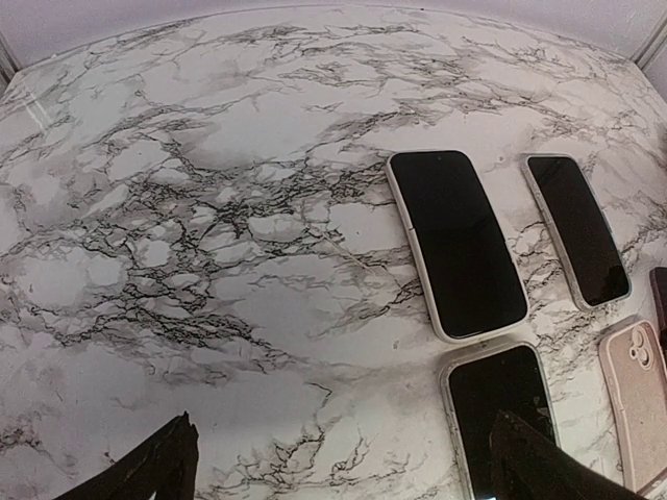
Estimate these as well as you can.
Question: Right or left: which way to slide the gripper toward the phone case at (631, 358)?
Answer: right

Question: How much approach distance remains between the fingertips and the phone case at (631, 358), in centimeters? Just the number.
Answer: 10.6

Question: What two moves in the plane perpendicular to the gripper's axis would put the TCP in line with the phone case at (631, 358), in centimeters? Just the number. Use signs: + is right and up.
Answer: 25.2, -8.7

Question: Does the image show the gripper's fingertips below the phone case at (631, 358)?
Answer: yes

